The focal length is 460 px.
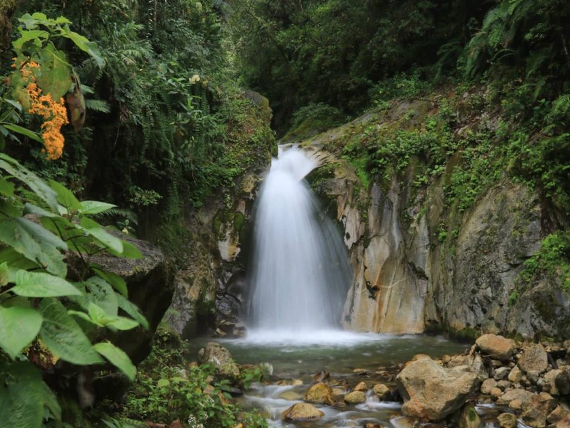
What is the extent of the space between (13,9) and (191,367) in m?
3.80

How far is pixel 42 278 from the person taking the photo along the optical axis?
1266 millimetres

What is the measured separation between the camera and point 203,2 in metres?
12.2

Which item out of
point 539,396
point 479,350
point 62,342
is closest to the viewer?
point 62,342

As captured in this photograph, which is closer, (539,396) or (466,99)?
(539,396)

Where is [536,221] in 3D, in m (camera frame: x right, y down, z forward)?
(4.37, 0.13, 8.08)

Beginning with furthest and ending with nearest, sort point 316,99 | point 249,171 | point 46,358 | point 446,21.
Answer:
point 316,99, point 446,21, point 249,171, point 46,358

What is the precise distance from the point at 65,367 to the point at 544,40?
1143 centimetres

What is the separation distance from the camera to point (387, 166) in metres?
11.3

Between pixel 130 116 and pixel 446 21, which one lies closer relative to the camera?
pixel 130 116

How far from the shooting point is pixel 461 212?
959 cm

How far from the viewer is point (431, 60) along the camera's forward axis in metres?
16.0

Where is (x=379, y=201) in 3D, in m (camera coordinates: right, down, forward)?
(2.25, -0.30, 11.02)

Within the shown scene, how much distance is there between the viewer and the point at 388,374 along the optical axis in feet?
21.5

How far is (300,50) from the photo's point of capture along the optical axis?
19323mm

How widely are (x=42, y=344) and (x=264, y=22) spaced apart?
64.9 ft

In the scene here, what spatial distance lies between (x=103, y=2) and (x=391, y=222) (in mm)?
7287

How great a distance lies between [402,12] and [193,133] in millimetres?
10304

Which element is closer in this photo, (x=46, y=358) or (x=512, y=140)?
(x=46, y=358)

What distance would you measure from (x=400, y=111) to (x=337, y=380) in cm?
932

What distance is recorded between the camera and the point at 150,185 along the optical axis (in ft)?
28.3

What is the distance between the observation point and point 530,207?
8240 millimetres

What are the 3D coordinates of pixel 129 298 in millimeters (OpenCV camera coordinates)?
(-1136, 616, 3393)
